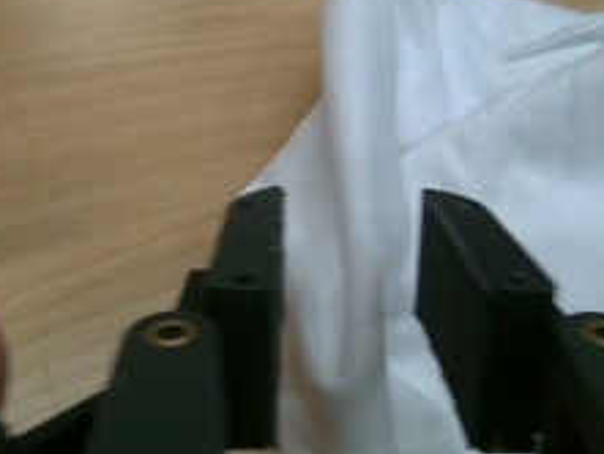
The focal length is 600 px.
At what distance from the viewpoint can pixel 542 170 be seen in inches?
8.06

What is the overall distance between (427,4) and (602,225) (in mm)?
113

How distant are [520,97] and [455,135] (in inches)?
1.45

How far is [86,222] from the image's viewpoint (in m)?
0.17

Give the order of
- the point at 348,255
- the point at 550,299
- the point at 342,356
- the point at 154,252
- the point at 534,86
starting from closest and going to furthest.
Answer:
the point at 550,299
the point at 342,356
the point at 348,255
the point at 154,252
the point at 534,86

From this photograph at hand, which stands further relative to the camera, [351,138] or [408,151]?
[408,151]

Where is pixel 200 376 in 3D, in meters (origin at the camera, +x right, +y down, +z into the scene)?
(-0.011, 0.016, 0.063)

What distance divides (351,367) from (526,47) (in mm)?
185

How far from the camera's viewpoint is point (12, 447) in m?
0.06

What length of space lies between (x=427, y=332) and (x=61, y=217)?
119 millimetres

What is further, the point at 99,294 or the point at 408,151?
the point at 408,151

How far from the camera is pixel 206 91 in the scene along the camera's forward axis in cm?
21.4

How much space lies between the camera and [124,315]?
156mm

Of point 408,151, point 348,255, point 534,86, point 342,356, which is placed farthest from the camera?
point 534,86

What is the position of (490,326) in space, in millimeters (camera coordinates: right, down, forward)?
(24, 13, 75)

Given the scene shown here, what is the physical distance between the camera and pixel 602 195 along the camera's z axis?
0.20 meters

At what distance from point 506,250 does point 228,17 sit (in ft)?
0.63

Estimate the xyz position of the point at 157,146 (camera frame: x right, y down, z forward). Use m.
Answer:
(-0.048, -0.027, 0.195)

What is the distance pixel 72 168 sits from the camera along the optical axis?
0.18m

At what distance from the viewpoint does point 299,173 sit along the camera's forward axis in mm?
186

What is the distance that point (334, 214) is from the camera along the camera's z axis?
16.9 cm

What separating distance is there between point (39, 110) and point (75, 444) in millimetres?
160

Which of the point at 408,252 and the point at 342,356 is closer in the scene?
the point at 342,356
